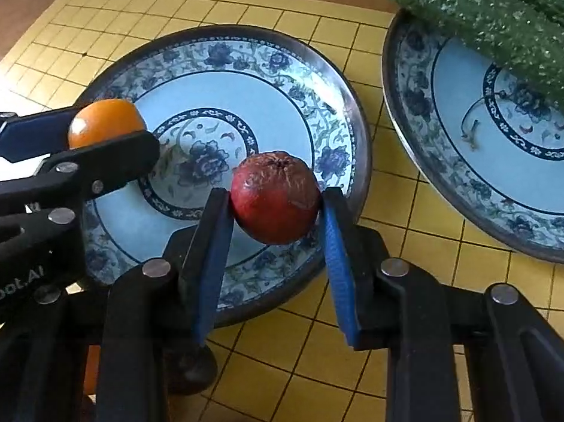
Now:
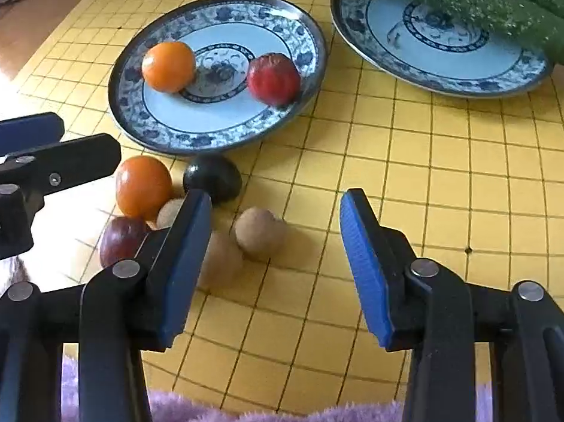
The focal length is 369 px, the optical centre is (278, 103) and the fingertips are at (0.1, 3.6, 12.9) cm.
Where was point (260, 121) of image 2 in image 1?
[253, 271]
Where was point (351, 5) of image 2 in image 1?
[410, 63]
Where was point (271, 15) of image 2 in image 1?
[288, 67]
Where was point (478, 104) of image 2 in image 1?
out of view
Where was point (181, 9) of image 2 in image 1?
[160, 42]
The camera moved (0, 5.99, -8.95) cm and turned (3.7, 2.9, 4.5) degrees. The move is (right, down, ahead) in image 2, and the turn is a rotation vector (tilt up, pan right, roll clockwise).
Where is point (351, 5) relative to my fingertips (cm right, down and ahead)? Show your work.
In image 1: (410, 63)
Lens distortion: small
Without the rotation = (410, 63) rotated by (-3.7, -2.9, -4.5) degrees = (386, 78)
Parallax in y = 78 - 5 = 73 px
Pixels from centre = 78 - 103 = -25 px
Depth = (focal length × move down - pixels from centre × move ahead) / parallax = (369 × 5.99 - (-25) × (-8.95)) / 73 = (2210.31 - 223.75) / 73 = 1986.56 / 73 = 27.2 cm
Right of the camera ≈ 5.6 cm
Down from the camera ≈ -7.5 cm
From the fingertips = (right, down, depth) - fingertips = (5.6, -7.5, 27.2) - (0.1, 3.6, 12.9) = (5.5, -11.1, 14.3) cm
Would closing now pinch that exact spot? no
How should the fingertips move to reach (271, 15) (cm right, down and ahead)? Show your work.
In image 1: (288, 67)
Lens distortion: small
Without the rotation = (288, 67) rotated by (-3.7, -2.9, -4.5) degrees = (267, 91)
Parallax in y = 91 - 15 = 76 px
Pixels from centre = 91 - 103 = -12 px
Depth = (focal length × move down - pixels from centre × move ahead) / parallax = (369 × 5.99 - (-12) × (-8.95)) / 76 = (2210.31 - 107.4) / 76 = 2102.91 / 76 = 27.7 cm
Right of the camera ≈ -0.5 cm
Down from the camera ≈ -6.8 cm
From the fingertips = (right, down, depth) - fingertips = (-0.5, -6.8, 27.7) - (0.1, 3.6, 12.9) = (-0.6, -10.4, 14.8) cm
Would closing now pinch that exact spot? no
